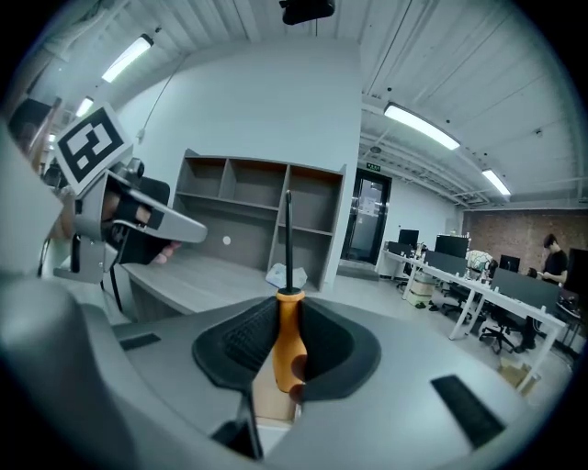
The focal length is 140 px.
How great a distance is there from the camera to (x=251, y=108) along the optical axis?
0.68 m

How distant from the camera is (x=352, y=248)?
338.9 centimetres

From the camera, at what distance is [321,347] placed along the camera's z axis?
0.235ft

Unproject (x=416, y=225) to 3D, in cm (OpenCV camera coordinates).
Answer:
(341.7, -16.9, 305.7)

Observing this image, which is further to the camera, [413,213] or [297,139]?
[413,213]

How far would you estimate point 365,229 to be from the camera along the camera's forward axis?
3.32 meters

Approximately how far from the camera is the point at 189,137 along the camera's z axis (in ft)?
2.33

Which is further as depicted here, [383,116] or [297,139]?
[383,116]

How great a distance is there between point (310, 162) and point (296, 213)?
288 millimetres

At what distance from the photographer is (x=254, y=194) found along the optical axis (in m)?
0.72

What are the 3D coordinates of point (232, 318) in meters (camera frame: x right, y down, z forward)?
(-0.031, 0.046, 0.062)

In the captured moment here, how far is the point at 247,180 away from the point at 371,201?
3454mm

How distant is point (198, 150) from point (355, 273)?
11.447 ft

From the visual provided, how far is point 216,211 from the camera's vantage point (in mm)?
745

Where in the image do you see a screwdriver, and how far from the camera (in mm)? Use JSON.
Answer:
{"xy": [288, 312], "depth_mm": 100}

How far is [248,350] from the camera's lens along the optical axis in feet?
0.21

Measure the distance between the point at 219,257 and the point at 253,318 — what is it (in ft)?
2.67

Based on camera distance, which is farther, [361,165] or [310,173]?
[361,165]
